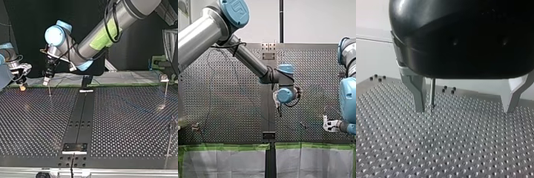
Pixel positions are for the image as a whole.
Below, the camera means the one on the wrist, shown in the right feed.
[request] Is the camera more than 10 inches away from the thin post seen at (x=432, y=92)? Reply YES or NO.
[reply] YES.
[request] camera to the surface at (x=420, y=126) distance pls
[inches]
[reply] About 19.1 inches.
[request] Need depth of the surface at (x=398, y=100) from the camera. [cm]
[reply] About 60.2 centimetres.
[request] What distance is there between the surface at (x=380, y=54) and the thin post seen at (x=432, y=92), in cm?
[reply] About 77.4 centimetres.
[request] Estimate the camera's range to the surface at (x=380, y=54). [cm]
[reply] About 124.4 centimetres.
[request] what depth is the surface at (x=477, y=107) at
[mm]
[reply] About 602 millimetres.
